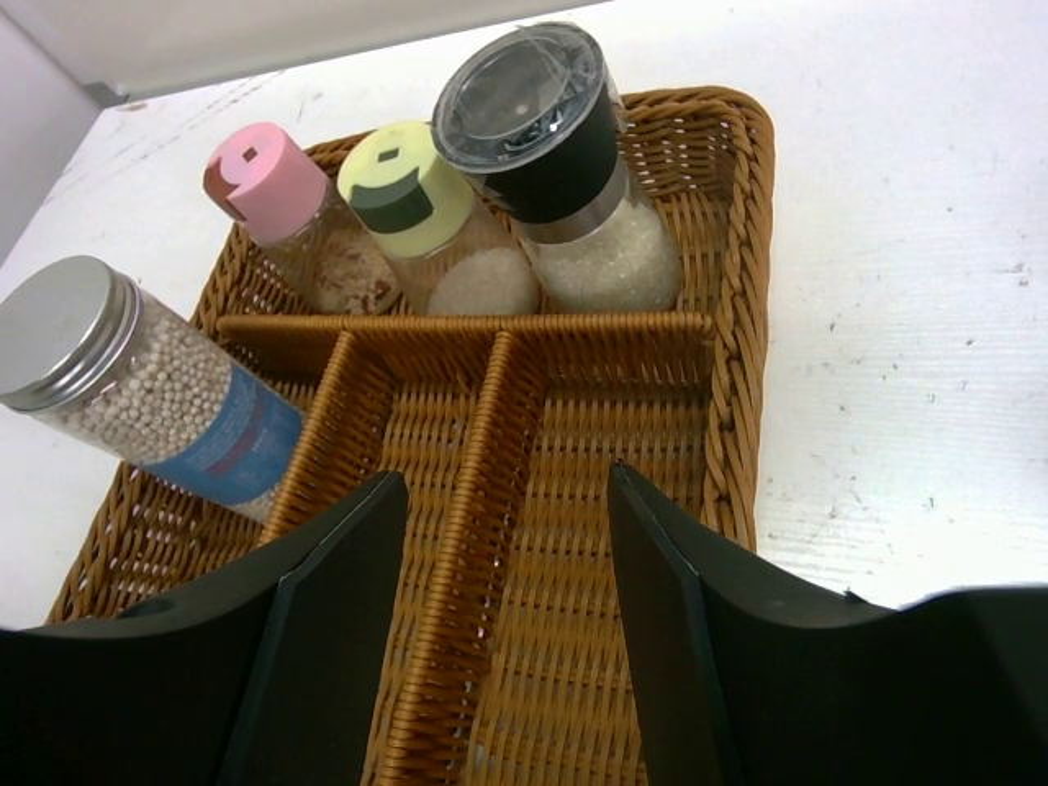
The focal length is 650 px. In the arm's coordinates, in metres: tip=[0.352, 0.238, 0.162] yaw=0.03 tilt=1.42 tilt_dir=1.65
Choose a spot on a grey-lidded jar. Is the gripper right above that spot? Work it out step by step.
Grey-lidded jar: at (103, 364)
Where the gripper would land: (635, 610)
Gap right in the picture ≈ -0.140 m
Gap up in the picture ≈ 0.060 m
Picture right, in the arm's axes = (cos(yaw), sin(yaw)) = (cos(0.03), sin(0.03)) = (1.000, 0.030)
Picture up, in the arm's axes = (-sin(yaw), cos(yaw)) = (-0.030, 1.000)
Move = gap right * picture right + gap up * picture up = -0.140 * (1.000, 0.030) + 0.060 * (-0.030, 1.000) = (-0.142, 0.056) m
Target = tip + move = (0.352, 0.238) + (-0.142, 0.056) = (0.210, 0.294) m
Distance to move = sqrt((-0.142)^2 + 0.056^2) = 0.153 m
Lined up (within 0.02 m)? 0.153 >= 0.02, so no
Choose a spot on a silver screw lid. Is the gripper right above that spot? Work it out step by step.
Silver screw lid: at (71, 318)
Where the gripper would land: (635, 610)
Gap right in the picture ≈ -0.147 m
Gap up in the picture ≈ 0.073 m
Picture right, in the arm's axes = (cos(yaw), sin(yaw)) = (cos(0.03), sin(0.03)) = (1.000, 0.030)
Picture up, in the arm's axes = (-sin(yaw), cos(yaw)) = (-0.030, 1.000)
Move = gap right * picture right + gap up * picture up = -0.147 * (1.000, 0.030) + 0.073 * (-0.030, 1.000) = (-0.149, 0.069) m
Target = tip + move = (0.352, 0.238) + (-0.149, 0.069) = (0.203, 0.307) m
Distance to move = sqrt((-0.149)^2 + 0.069^2) = 0.164 m
Lined up (within 0.02 m)? 0.164 >= 0.02, so no
